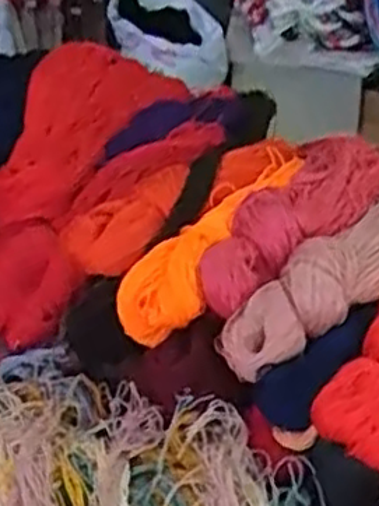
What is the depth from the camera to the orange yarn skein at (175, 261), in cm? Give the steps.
Edge pixels: (124, 333), (300, 158)
Actual span across the view ≈ 22.7 cm
Span in pixels = √((300 - 124)² + (333 - 158)²) = 248 px
Focal length ≈ 860 px
Distance = focal length × actual span / span in pixels = 860 × 22.7 / 248 = 78.7 cm
